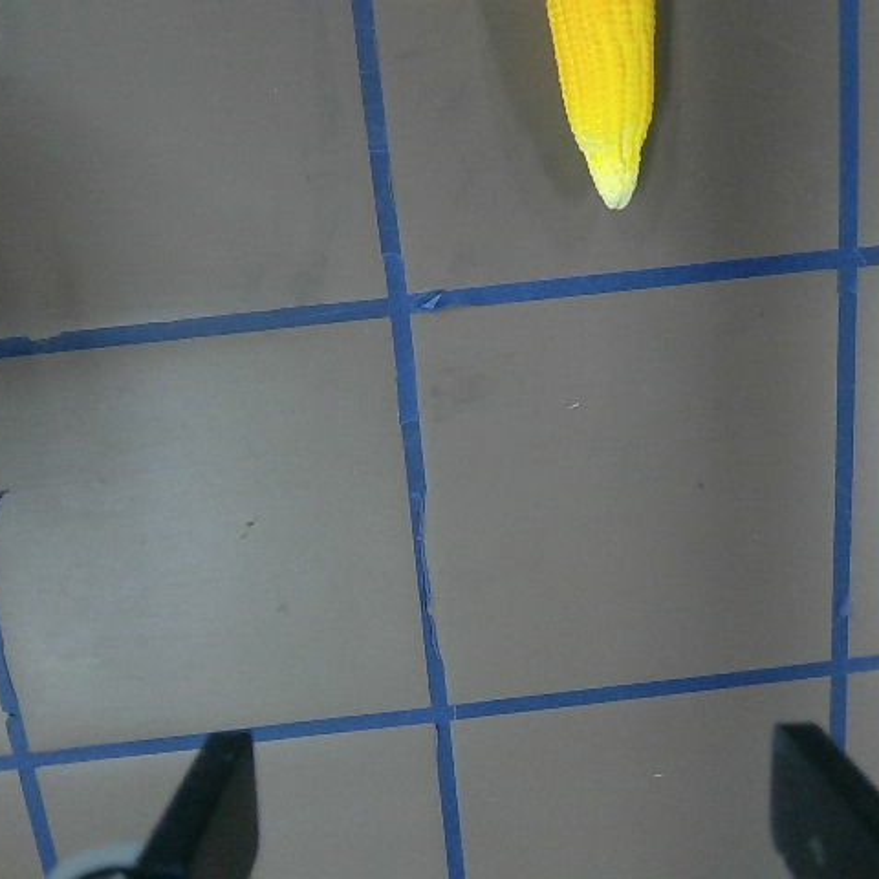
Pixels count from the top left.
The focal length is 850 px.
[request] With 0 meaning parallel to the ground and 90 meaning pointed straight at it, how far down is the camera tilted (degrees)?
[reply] 76
